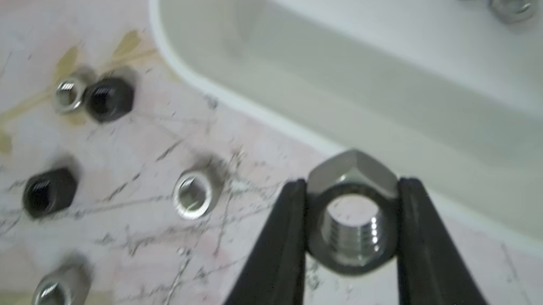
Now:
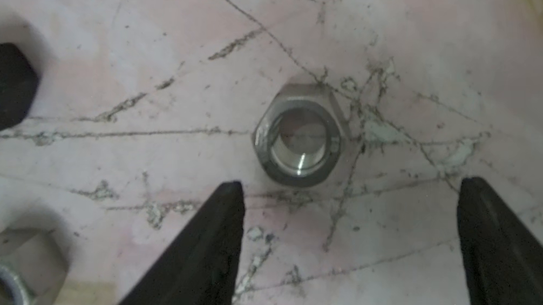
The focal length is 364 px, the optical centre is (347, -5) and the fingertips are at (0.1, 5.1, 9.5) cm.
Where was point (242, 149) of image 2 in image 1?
[173, 205]
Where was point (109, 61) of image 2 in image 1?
[110, 169]
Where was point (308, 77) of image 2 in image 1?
[202, 162]
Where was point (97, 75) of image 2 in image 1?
[104, 177]
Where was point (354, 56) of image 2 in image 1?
[224, 148]
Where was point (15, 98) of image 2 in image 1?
[66, 195]
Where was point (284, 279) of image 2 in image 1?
[196, 275]
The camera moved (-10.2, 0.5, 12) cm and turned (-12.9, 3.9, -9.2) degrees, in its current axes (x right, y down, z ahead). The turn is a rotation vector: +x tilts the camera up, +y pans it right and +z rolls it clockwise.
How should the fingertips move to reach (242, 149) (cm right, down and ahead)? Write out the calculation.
Same point in image 1: (173, 205)
Lens distortion: small
Corrected for the turn = (173, 205) rotated by (12.9, -3.9, 9.2) degrees = (135, 83)
Shift in x = 135 - 242 = -107 px
Pixels from centre = 135 - 347 = -212 px
Depth = (focal length × move right - pixels from centre × move ahead) / shift = (364 × (-10.2) - (-212) × 12) / (-107) = (-3712.8 - (-2544)) / (-107) = -1168.8 / (-107) = 10.9 cm
Right of the camera ≈ -3.2 cm
Down from the camera ≈ 4.3 cm
From the fingertips = (right, down, depth) - fingertips = (-3.2, 4.3, 10.9) - (0.1, 5.1, 9.5) = (-3.3, -0.8, 1.4) cm
Would closing now pinch that exact spot? no
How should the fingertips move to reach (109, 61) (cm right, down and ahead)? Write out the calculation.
Same point in image 1: (110, 169)
Lens distortion: small
Corrected for the turn = (110, 169) rotated by (12.9, -3.9, 9.2) degrees = (72, 43)
Shift in x = 72 - 109 = -37 px
Pixels from centre = 72 - 347 = -275 px
Depth = (focal length × move right - pixels from centre × move ahead) / shift = (364 × (-10.2) - (-275) × 12) / (-37) = (-3712.8 - (-3300)) / (-37) = -412.8 / (-37) = 11.2 cm
Right of the camera = (x - centre x) × depth / focal length = (109 - 347) × 11.2 / 364 = -7.3 cm
Down from the camera = (y - centre y) × depth / focal length = (61 - (-5)) × 11.2 / 364 = 2.0 cm
From the fingertips = (right, down, depth) - fingertips = (-7.3, 2.0, 11.2) - (0.1, 5.1, 9.5) = (-7.4, -3.1, 1.7) cm
Would closing now pinch that exact spot? no
